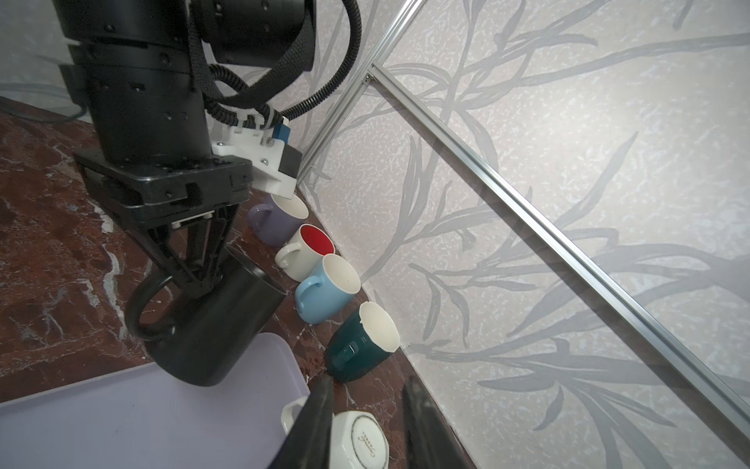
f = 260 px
(1) If the black mug at (199, 339) and the teal mug at (365, 341) exchange spots in this image, where does the black mug at (199, 339) sit relative to the teal mug at (365, 341), right or left?
Solution: Right.
(2) If the black mug at (199, 339) and the teal mug at (365, 341) traded places, would the teal mug at (365, 341) then be on the right or left of the black mug at (199, 339) in the photo?
Solution: Left.
(3) If this were one lens of a stereo pair, which would show the smaller disparity between left and right images: the black mug at (199, 339) or the teal mug at (365, 341)?
Solution: The teal mug.
(4) Compared with the white mug at (298, 258), does the black mug at (199, 339) need the focus ring turned more toward minimum focus?
Solution: Yes.
